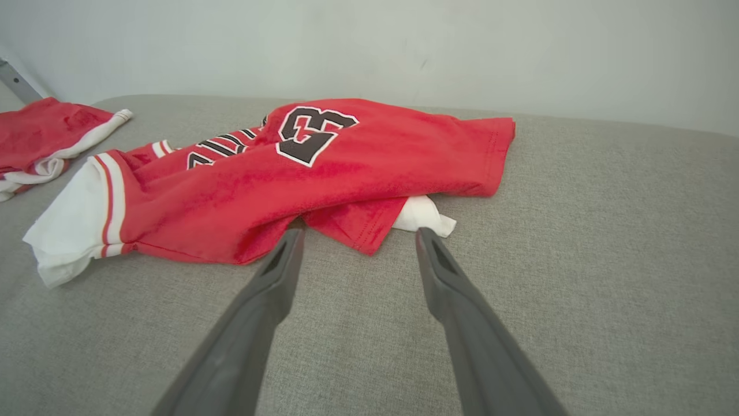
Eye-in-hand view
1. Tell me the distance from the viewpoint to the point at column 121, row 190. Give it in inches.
9.5
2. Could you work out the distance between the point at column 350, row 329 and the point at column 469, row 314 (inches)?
5.2
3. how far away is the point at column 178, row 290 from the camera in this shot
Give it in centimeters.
21.2
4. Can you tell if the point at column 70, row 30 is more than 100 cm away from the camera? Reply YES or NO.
NO
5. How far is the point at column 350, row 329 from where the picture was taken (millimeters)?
185
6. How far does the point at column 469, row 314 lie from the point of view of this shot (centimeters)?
7.2
